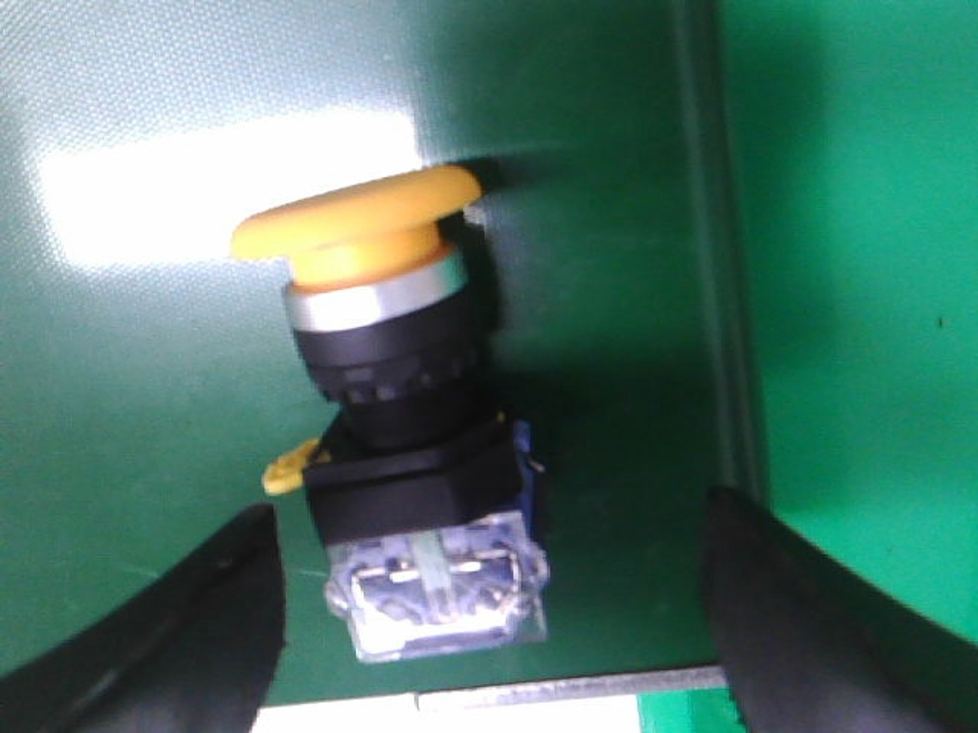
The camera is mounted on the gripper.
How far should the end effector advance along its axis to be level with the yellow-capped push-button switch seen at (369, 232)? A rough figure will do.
1 cm in the pointing direction.
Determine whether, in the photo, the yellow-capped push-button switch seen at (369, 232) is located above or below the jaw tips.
In the photo, the yellow-capped push-button switch seen at (369, 232) is above the jaw tips.
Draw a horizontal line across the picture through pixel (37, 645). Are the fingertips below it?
No.
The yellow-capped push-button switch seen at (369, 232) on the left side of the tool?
Yes.
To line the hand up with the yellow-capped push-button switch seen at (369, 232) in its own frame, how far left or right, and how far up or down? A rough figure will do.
It's 2 cm to the left and 5 cm up.
